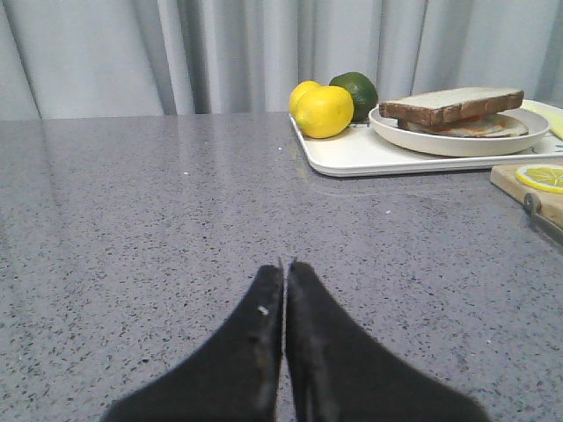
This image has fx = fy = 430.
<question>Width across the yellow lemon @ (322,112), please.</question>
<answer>73 millimetres</answer>
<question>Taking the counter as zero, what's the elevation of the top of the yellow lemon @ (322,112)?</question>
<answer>57 millimetres</answer>
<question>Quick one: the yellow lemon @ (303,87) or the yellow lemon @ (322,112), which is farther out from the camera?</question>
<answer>The yellow lemon @ (303,87)</answer>
